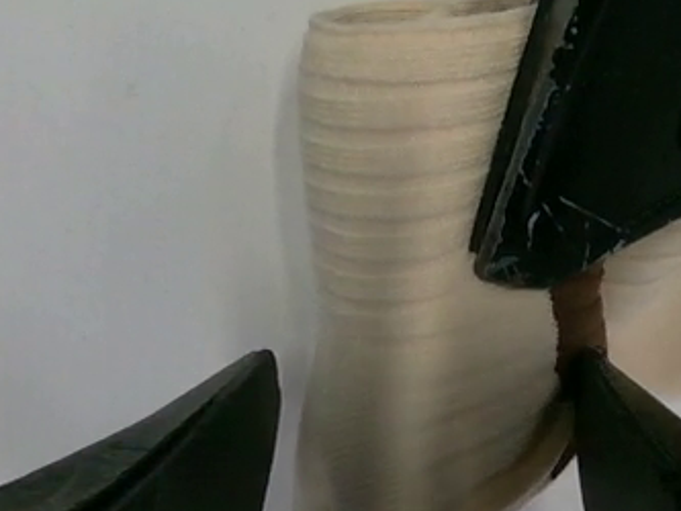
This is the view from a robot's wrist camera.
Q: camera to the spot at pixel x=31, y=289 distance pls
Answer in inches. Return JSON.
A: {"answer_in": 6.7}
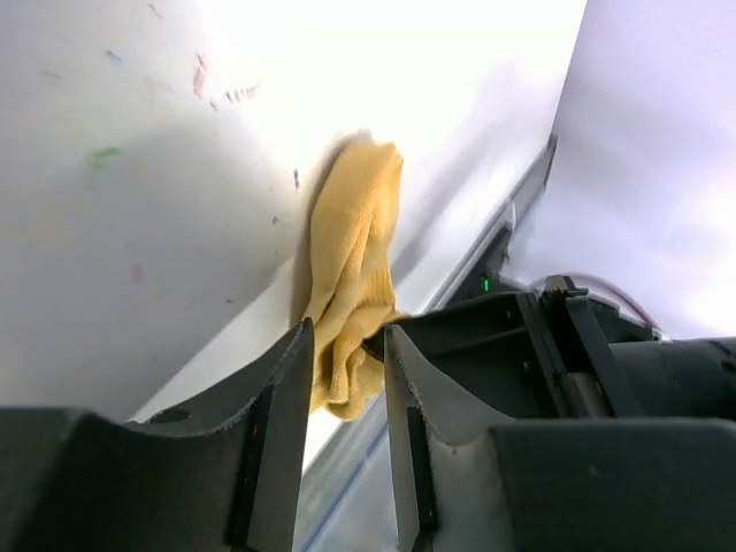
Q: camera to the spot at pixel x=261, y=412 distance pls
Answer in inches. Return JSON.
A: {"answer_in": 3.1}
